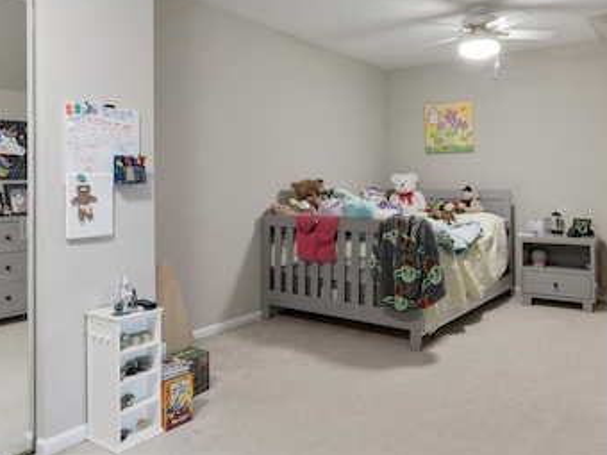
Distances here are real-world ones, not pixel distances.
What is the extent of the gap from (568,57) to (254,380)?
4157mm

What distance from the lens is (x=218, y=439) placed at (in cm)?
242

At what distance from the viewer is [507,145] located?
5228 mm

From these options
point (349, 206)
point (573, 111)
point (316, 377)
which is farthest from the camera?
point (573, 111)

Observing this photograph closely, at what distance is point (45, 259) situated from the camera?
7.44 ft

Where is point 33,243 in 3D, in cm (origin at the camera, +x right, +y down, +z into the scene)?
(-113, 6, 228)

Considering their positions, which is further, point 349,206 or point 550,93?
point 550,93

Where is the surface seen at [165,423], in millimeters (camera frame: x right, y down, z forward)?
(-627, 894, 2520)

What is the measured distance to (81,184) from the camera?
2.34 metres

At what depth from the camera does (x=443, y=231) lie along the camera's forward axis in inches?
143

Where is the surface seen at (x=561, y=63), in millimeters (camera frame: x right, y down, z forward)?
(2526, -1608, 4820)

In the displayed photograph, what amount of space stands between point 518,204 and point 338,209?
2160mm

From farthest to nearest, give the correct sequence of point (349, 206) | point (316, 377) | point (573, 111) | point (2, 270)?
point (573, 111) > point (349, 206) > point (316, 377) > point (2, 270)

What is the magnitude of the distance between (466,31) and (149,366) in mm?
3309

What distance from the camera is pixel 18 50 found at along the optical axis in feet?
7.29

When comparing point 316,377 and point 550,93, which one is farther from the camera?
point 550,93

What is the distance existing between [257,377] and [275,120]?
228cm

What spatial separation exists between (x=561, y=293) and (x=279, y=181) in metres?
2.74

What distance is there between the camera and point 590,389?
2838 mm

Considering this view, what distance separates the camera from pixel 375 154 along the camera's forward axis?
19.3 ft

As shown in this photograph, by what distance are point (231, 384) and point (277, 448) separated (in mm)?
790

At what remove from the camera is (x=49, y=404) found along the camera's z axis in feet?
7.64
